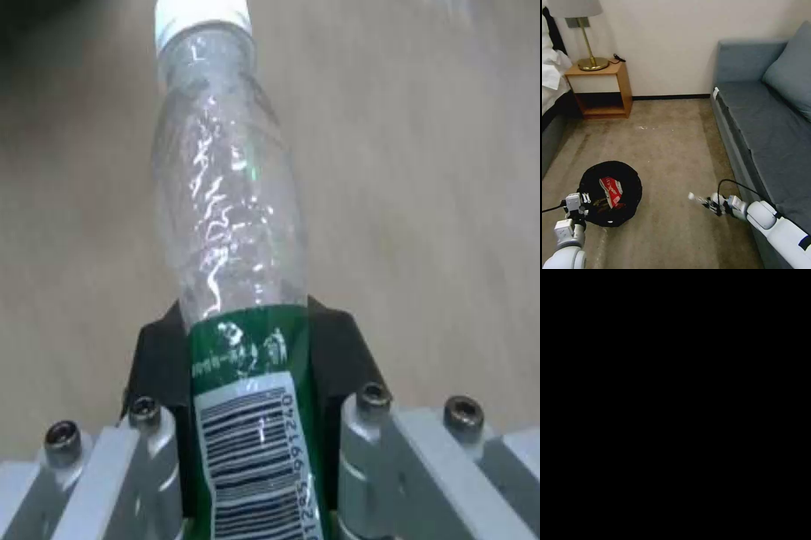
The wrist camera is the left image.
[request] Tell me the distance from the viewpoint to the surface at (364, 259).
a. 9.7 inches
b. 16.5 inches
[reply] b.
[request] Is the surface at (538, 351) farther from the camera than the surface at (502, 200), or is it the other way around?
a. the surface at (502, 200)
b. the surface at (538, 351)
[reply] a.
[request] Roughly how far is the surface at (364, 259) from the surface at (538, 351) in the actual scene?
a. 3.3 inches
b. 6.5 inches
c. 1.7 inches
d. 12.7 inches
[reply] b.
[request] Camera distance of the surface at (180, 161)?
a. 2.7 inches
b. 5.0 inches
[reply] b.
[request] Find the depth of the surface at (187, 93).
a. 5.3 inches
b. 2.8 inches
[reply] a.
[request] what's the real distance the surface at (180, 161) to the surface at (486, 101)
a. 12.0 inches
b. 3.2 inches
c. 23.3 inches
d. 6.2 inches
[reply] c.
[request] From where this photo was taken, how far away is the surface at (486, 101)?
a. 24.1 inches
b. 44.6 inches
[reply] a.
